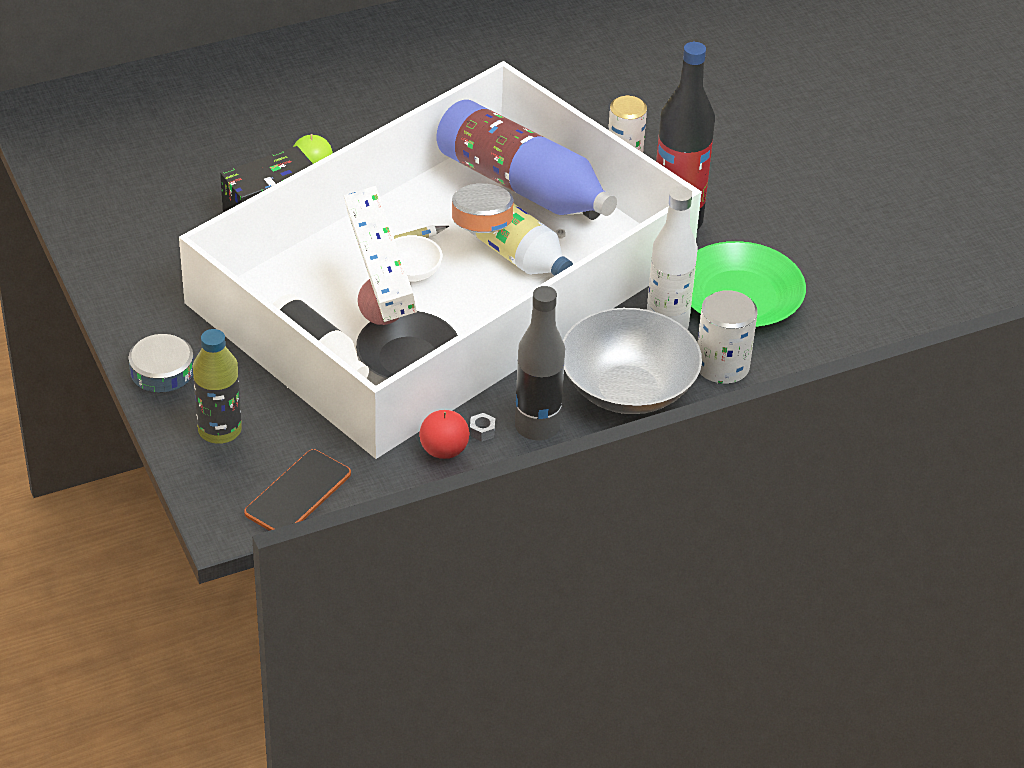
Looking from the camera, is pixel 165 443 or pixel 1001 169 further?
pixel 1001 169

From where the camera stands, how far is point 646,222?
3.250m

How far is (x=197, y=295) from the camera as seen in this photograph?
127.55 inches

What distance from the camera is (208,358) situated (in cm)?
300.2

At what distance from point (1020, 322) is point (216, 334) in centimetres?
99.1

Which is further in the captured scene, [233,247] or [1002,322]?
[233,247]

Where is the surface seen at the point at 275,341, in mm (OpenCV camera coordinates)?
(-311, -56, 3132)

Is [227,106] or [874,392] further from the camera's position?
[227,106]

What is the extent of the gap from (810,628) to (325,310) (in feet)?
2.601

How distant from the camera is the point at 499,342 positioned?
314.0cm

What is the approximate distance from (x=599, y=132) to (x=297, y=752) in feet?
3.520

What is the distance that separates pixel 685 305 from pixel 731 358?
0.114 m

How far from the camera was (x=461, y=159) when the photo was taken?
341.0 centimetres

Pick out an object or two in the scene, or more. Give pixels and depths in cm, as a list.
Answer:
- bowl (631, 359): 322.0 cm

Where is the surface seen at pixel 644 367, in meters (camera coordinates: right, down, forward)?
(0.179, -0.022, 3.212)

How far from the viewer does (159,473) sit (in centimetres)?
304.8

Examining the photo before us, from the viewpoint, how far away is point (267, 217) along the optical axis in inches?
129.73

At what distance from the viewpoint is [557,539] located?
271.3cm
